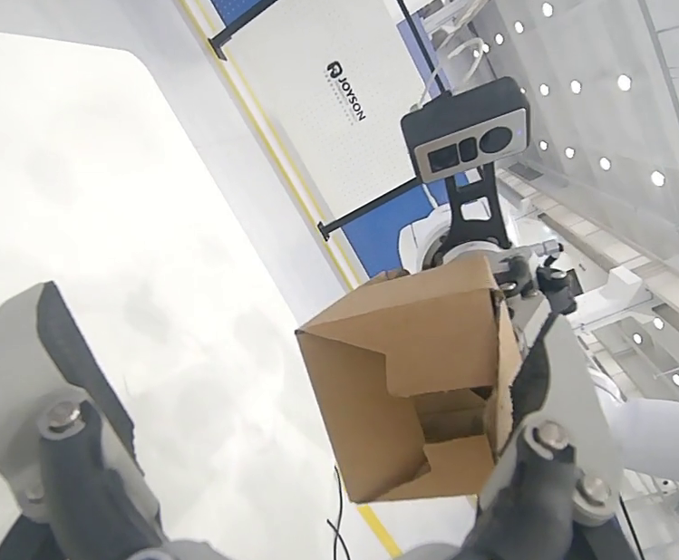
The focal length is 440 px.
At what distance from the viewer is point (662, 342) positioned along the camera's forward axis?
554.1cm

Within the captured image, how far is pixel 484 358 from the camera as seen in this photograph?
15.7 cm

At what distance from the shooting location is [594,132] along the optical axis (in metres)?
6.01

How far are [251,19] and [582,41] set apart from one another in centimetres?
455.7

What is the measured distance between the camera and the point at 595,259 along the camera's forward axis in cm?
625.5

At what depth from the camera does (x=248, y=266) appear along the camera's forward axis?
598mm

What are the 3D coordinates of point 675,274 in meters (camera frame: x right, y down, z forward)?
(4.269, -0.076, 5.591)

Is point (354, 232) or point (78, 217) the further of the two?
point (354, 232)

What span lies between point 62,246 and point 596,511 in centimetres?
35.8

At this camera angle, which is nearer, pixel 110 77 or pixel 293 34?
pixel 110 77

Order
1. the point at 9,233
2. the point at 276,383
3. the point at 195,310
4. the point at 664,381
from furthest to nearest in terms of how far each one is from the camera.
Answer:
the point at 664,381 → the point at 276,383 → the point at 195,310 → the point at 9,233

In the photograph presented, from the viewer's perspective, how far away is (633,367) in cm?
582.3

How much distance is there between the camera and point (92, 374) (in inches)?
3.31

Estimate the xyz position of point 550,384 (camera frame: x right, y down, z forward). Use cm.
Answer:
(4.7, 2.3, 9.8)

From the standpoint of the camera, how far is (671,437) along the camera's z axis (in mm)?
456

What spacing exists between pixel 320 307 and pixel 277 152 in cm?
123.8

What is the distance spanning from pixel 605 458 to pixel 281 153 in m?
3.25
